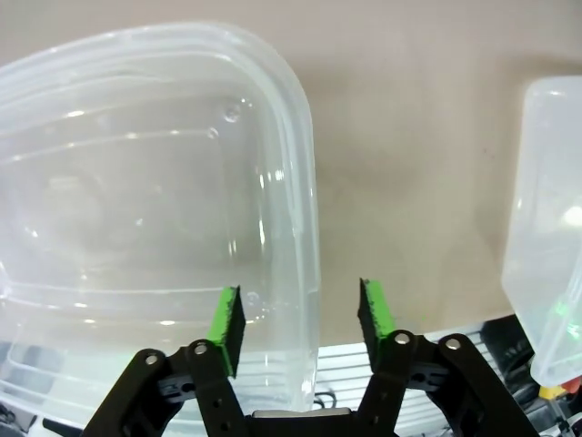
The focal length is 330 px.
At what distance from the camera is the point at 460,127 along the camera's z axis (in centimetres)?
17.7

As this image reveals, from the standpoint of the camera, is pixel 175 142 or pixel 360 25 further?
pixel 175 142

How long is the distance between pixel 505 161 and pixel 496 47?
2.98 inches

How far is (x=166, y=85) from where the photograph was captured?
6.46 inches

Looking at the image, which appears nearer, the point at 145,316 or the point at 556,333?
the point at 556,333

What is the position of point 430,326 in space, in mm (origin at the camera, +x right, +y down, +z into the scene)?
(115, 83, 247)

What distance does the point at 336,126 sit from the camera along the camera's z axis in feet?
0.58

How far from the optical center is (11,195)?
0.19 m

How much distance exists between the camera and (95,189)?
19.0 cm

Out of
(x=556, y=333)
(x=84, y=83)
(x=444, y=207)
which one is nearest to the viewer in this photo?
(x=556, y=333)

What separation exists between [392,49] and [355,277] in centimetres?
14.8

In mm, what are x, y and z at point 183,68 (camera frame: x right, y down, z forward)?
(-59, -86, 161)

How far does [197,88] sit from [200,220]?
8.1 centimetres

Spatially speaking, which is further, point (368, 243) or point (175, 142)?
point (368, 243)

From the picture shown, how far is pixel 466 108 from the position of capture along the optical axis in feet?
0.56

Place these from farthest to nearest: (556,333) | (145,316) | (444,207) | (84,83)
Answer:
1. (145,316)
2. (444,207)
3. (84,83)
4. (556,333)

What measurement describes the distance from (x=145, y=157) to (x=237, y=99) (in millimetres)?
65

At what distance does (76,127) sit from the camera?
171 mm

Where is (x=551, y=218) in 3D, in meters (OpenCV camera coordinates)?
(0.207, -0.005, 0.205)

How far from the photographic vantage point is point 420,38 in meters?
0.15

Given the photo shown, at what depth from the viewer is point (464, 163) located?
18.7 cm

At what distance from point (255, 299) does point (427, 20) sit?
0.694 feet

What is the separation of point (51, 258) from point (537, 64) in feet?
1.25
